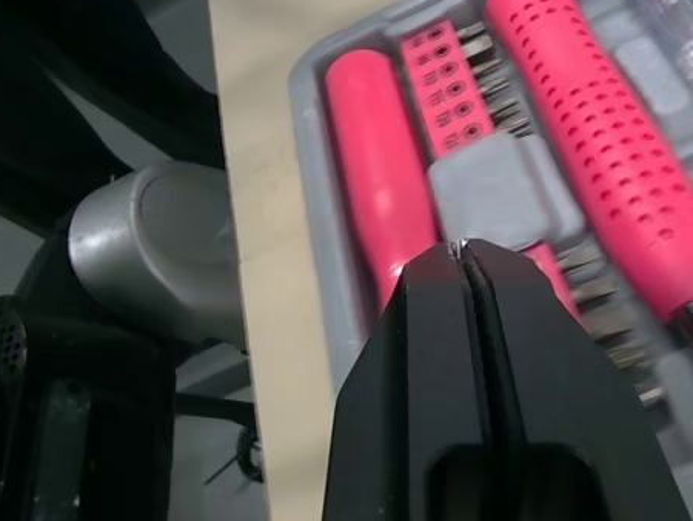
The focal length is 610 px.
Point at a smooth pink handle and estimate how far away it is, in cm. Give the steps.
Position in the image: (646, 210)
Opposite edges: (565, 164), (651, 119)
Span in the image = sqrt((651 - 565)**2 + (164 - 119)**2) = 97 px
Real span ~ 2.1 cm
Depth = focal length * real span / span in the image = 610 * 2.1 / 97 = 13.2 cm
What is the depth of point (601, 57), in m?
0.149
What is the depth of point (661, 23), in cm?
15.4
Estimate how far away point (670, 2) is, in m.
0.154
